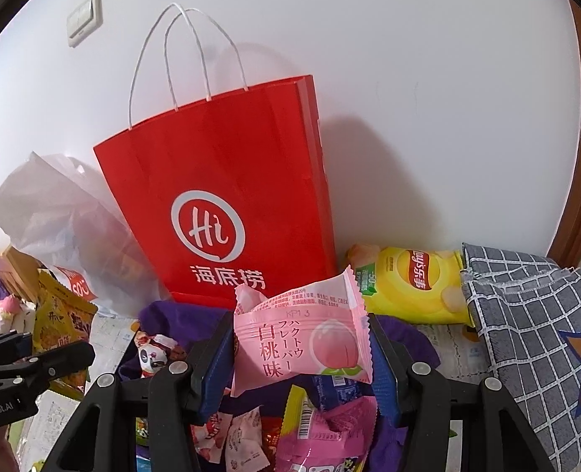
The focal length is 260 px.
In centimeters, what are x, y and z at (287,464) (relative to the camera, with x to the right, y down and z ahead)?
(-0.4, 17.2, 13.8)

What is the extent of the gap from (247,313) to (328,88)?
0.880 ft

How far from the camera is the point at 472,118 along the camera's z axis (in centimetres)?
24.3

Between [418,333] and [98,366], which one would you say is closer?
[418,333]

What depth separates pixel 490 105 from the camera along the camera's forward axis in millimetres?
225

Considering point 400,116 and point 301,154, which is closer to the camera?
point 301,154

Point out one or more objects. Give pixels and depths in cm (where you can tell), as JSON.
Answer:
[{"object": "yellow crisp bag", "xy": [412, 281], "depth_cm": 28.6}, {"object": "grey checked fabric pouch", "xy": [537, 344]}, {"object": "pink wrapper", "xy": [320, 457], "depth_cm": 13.4}, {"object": "pink peach-print snack packet", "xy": [299, 340], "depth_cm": 9.2}]

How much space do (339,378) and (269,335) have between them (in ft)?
0.59

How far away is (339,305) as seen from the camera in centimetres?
10.3

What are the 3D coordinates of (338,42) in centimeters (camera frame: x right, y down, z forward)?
(5.1, -22.2, 22.8)

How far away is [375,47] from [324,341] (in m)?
0.30

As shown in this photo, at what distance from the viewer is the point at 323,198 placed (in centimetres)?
23.5

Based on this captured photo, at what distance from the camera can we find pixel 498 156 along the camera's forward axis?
0.26 meters

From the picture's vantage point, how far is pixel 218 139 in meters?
0.18

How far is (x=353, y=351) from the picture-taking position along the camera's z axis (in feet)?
0.30

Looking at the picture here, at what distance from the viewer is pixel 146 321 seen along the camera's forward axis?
0.31 m

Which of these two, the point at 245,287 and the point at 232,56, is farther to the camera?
the point at 232,56

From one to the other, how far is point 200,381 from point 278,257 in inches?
7.00
